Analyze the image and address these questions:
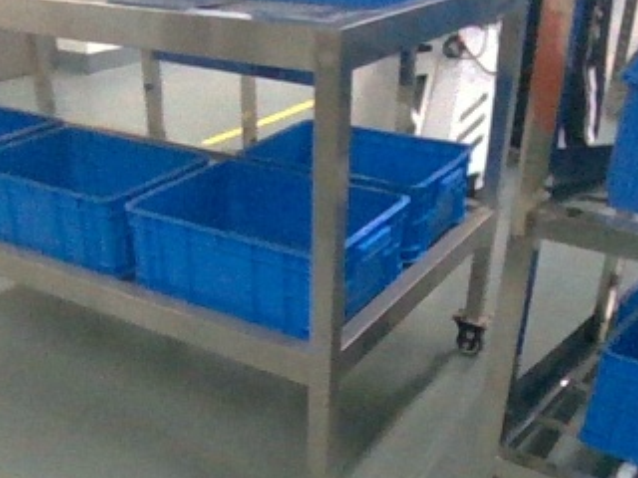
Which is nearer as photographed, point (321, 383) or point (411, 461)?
point (321, 383)

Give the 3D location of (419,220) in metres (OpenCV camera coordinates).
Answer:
(0.195, -0.034, 1.589)

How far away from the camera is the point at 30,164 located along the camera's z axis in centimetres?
187.1

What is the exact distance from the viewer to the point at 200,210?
167.6 centimetres

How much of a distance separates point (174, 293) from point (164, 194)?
213 millimetres

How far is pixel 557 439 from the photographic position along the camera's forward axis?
55.19 inches

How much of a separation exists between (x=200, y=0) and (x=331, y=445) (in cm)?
77.0

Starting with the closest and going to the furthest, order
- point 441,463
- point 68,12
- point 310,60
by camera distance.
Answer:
point 310,60 < point 68,12 < point 441,463

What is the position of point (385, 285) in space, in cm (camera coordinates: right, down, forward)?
(12.4, 8.9, 150.4)

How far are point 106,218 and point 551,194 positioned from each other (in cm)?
79.0

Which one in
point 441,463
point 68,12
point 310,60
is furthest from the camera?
point 441,463

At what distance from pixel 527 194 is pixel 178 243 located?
627mm

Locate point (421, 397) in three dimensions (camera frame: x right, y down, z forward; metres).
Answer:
(0.239, 0.370, 1.851)

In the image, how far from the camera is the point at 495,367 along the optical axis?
1179 mm

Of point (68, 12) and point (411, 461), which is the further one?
point (411, 461)

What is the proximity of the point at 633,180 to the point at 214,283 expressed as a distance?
2.296ft

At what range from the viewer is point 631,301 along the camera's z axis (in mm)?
1557

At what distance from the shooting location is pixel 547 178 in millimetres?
1060

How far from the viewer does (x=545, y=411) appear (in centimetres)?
144.5

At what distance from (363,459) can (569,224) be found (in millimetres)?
789

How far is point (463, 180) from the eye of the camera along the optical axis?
175.7 centimetres

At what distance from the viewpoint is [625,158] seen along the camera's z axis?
1059mm
